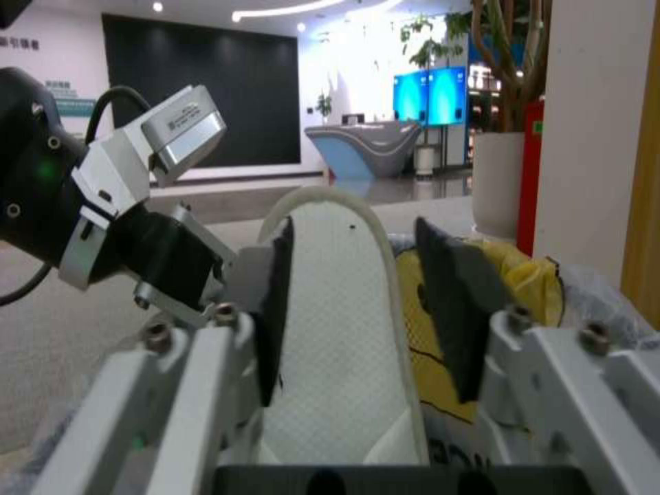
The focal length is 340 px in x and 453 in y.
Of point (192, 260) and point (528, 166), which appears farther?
point (528, 166)

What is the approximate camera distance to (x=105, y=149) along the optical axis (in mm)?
169

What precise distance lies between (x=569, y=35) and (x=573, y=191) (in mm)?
386

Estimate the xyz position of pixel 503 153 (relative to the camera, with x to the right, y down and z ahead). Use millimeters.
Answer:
(814, -323, 1584)

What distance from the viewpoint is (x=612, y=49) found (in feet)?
3.286

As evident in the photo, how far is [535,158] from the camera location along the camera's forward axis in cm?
138.4

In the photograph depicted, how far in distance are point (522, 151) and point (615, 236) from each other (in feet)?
1.859

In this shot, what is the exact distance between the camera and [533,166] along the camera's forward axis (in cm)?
139.2

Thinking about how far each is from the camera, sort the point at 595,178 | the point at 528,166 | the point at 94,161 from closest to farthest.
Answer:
the point at 94,161 → the point at 595,178 → the point at 528,166

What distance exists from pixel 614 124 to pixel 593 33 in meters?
0.225

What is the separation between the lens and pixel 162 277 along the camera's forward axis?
0.615ft

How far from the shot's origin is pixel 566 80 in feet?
3.675

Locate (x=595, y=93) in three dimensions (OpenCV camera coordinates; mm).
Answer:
(833, -359, 1055)

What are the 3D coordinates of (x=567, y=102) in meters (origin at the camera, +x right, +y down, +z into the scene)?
(0.798, -0.362, 1.128)

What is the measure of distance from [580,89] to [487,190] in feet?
2.059

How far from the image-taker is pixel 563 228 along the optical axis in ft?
3.897

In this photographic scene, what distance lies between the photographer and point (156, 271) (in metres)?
0.187

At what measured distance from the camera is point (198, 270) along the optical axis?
0.647 ft

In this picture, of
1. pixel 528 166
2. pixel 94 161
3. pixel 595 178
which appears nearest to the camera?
pixel 94 161

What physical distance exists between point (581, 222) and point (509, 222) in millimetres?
484

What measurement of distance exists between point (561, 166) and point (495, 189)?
0.480 m

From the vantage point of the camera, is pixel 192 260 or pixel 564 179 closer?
pixel 192 260

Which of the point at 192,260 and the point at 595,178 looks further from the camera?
the point at 595,178
